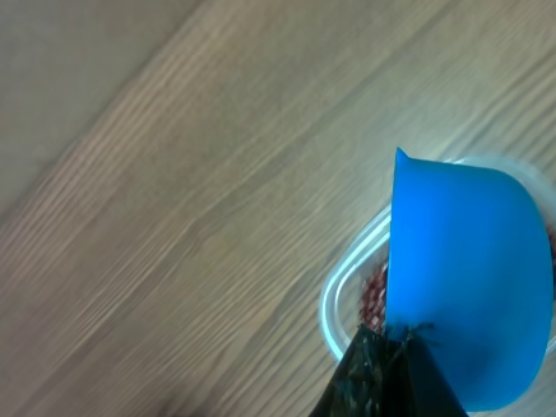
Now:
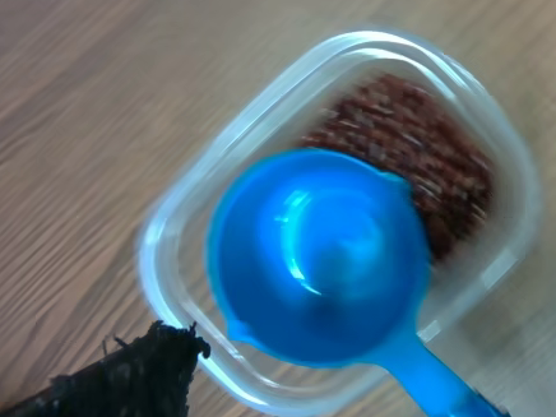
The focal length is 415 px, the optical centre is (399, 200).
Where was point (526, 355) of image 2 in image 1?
out of view
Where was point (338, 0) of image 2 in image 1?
[443, 121]
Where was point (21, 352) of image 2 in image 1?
[210, 373]
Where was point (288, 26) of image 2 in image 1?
[407, 140]
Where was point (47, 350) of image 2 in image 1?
[227, 372]
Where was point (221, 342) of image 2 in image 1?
hidden
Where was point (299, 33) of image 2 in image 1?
[414, 145]
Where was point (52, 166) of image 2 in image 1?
[242, 238]
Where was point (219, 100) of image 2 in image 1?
[357, 192]
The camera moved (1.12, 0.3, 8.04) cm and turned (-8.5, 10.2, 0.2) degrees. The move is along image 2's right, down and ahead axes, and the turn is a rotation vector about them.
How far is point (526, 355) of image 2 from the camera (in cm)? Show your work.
Same point in image 1: out of view, so can't triangulate
Estimated depth ≈ 23.9 cm
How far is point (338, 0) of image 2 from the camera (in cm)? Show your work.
Same point in image 1: (443, 121)
Lens distortion: small
Corrected for the turn = (443, 121) rotated by (8.5, -10.2, -0.2) degrees = (369, 55)
Disparity in y = 55 - 0 = 55 px
Pixels from centre = 55 - 200 = -145 px
Depth = (focal length · move down - pixels from centre · move ahead) / disparity = (415 · 0.3 - (-145) · 8.04) / 55 = (124.5 - (-1165.8)) / 55 = 1290.3 / 55 = 23.5 cm
